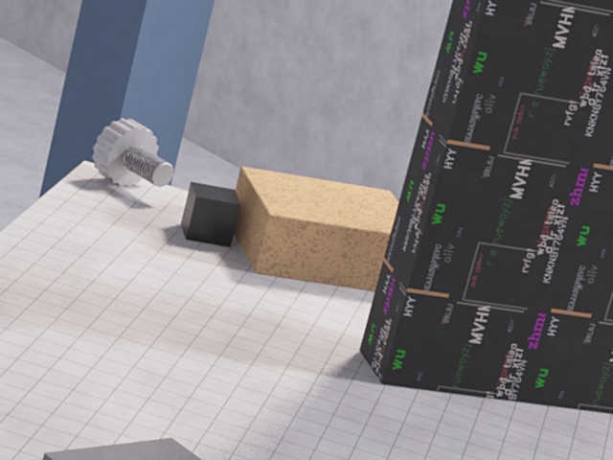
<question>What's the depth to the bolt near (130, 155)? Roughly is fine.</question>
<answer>Along the camera's viewing axis, the bolt near (130, 155) is 1.8 metres out.</answer>
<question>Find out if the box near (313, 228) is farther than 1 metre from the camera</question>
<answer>yes</answer>
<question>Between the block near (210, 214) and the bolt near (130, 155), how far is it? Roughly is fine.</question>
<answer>A string stretched from the bolt near (130, 155) to the block near (210, 214) would measure 0.1 metres.</answer>
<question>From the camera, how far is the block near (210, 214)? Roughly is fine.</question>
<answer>The z-distance from the camera to the block near (210, 214) is 1.7 metres.</answer>
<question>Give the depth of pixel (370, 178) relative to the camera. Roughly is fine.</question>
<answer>Pixel (370, 178) is at a depth of 4.7 metres.</answer>
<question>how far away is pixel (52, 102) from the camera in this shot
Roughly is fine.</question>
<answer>The camera is separated from pixel (52, 102) by 5.1 metres.</answer>
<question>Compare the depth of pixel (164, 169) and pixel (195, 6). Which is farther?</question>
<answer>As for pixel (164, 169) and pixel (195, 6), the farther away is pixel (195, 6).</answer>
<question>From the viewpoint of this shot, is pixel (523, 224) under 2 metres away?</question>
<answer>yes</answer>
